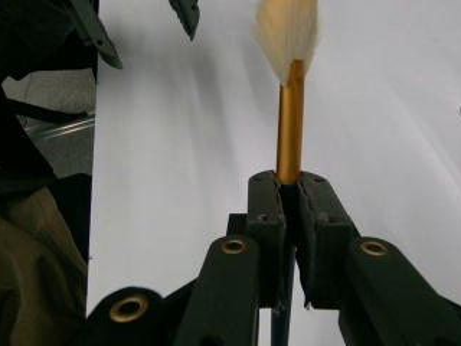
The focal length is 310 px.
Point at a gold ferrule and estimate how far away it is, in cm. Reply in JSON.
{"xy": [291, 90], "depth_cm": 9.1}
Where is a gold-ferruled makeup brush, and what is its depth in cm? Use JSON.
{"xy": [287, 18], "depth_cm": 8.7}
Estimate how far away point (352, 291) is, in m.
0.069
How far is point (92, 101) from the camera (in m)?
1.304
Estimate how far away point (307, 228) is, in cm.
8.1
